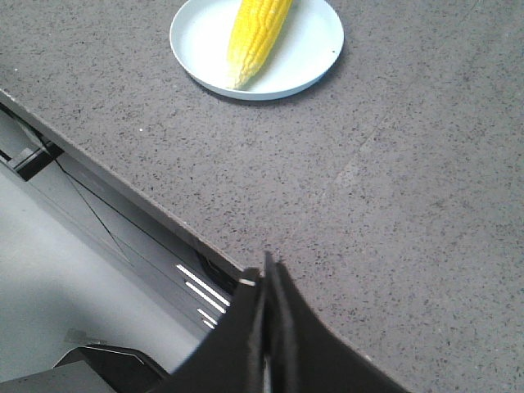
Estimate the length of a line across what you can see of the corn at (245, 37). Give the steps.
Actual span ≈ 4.4 cm
Endpoints: (231, 31), (272, 48)
Span in the image = √((272 − 231)² + (48 − 31)²) = 44 px
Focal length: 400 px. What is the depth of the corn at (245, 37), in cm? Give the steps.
Depth = focal length × actual span / span in the image = 400 × 4.4 / 44 = 40.0 cm
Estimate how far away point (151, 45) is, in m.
0.447
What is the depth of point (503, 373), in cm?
27.7
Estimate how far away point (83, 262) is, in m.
1.208
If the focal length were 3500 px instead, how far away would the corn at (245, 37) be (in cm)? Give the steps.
Depth = focal length × actual span / span in the image = 3500 × 4.4 / 44 = 350.0 cm
